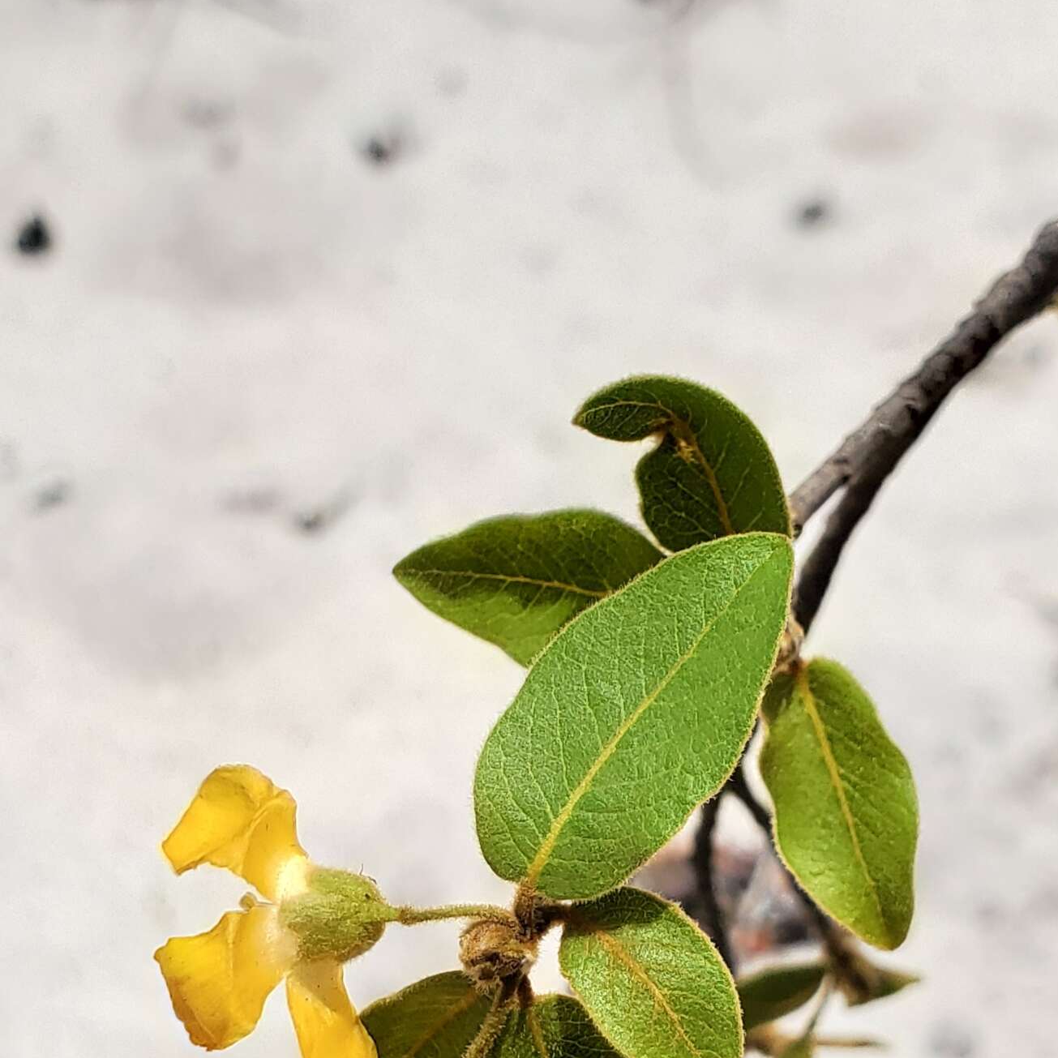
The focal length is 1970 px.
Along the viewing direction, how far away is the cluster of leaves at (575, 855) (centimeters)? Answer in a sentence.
I'd say 23.1 cm.

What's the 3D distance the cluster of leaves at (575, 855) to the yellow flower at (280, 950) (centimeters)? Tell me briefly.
Estimated: 3.6 cm.

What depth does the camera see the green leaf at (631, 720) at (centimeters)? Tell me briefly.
Roughly 22.8 cm.

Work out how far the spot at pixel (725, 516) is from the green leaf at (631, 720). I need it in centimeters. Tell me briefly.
Looks like 4.1 cm.

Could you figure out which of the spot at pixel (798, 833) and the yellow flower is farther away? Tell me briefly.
The spot at pixel (798, 833).

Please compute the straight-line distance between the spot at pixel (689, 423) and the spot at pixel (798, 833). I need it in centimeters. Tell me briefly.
5.8 cm

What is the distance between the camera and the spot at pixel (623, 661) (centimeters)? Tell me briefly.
Roughly 22.8 cm from the viewpoint.

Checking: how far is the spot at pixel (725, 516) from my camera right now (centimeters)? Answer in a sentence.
That's 25.7 cm.

